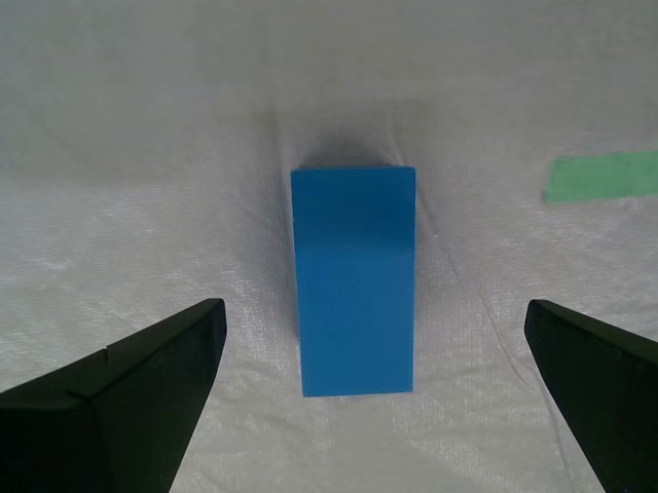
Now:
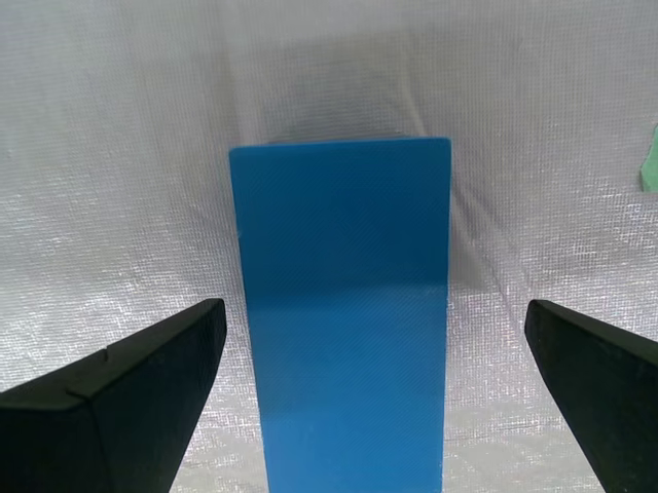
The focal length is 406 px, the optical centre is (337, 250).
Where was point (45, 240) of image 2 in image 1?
[141, 231]
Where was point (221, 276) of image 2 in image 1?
[263, 257]
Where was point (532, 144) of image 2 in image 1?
[472, 171]
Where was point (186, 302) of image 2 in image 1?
[237, 276]
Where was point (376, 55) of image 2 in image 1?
[371, 114]
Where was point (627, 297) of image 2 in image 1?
[540, 275]
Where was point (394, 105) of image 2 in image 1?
[382, 145]
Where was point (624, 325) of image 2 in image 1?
[539, 295]
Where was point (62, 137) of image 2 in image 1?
[161, 160]
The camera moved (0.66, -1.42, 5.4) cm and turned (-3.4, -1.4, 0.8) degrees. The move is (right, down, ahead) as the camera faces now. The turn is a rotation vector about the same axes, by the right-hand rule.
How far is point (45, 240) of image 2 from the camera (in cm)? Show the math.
Same point in image 1: (141, 231)
Lens distortion: small
Without the rotation = (141, 231) rotated by (3.4, 1.4, -0.8) degrees = (152, 210)
Parallax in x = 152 - 45 = 107 px
Pixels from centre = 152 - 337 = -185 px
Depth = (focal length * move right - pixels from centre * move ahead) / parallax = (406 * 0.66 - (-185) * 5.4) / 107 = (267.96 - (-999)) / 107 = 1266.96 / 107 = 11.8 cm
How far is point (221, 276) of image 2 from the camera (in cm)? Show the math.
Same point in image 1: (263, 257)
Lens distortion: small
Without the rotation = (263, 257) rotated by (3.4, 1.4, -0.8) degrees = (273, 234)
Parallax in x = 273 - 221 = 52 px
Pixels from centre = 273 - 337 = -64 px
Depth = (focal length * move right - pixels from centre * move ahead) / parallax = (406 * 0.66 - (-64) * 5.4) / 52 = (267.96 - (-345.6)) / 52 = 613.56 / 52 = 11.8 cm
